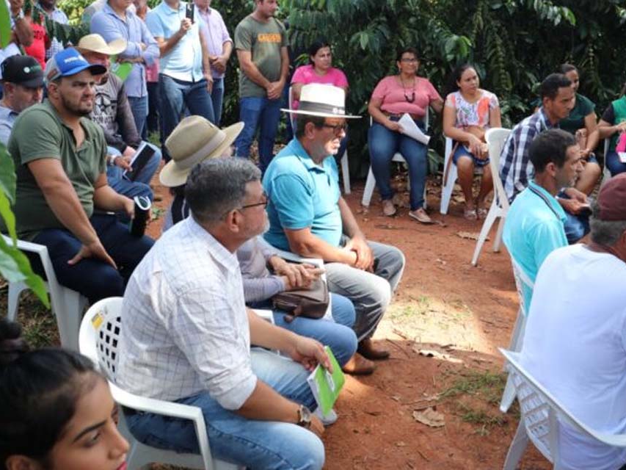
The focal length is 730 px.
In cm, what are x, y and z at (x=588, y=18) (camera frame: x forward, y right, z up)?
(857, 321, 252)

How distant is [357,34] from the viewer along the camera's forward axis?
765 cm

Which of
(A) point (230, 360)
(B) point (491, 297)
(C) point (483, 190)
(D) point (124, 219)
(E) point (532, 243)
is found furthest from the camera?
(C) point (483, 190)

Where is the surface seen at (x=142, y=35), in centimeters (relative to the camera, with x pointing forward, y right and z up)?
(655, -152, 177)

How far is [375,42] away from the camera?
7.69m

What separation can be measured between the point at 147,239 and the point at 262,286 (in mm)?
991

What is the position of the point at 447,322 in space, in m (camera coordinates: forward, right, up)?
(4.93, 0.90, -0.58)

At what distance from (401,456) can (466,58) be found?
5567 millimetres

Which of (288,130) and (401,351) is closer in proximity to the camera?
(401,351)

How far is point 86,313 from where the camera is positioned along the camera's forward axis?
8.67 feet

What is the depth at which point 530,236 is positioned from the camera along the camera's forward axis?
358cm

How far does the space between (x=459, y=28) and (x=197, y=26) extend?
2980 mm

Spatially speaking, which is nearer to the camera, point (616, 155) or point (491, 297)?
point (491, 297)

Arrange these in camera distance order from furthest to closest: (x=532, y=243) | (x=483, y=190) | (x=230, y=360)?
(x=483, y=190) → (x=532, y=243) → (x=230, y=360)

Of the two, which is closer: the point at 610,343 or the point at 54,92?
the point at 610,343

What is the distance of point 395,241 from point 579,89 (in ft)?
12.7

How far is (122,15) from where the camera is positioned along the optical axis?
6.29 meters

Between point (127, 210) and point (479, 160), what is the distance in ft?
13.4

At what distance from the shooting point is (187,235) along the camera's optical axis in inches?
100

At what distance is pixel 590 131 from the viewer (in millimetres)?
7346

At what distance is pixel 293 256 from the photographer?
399 cm

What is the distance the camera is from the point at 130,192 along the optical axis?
4774mm

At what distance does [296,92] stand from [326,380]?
508 cm
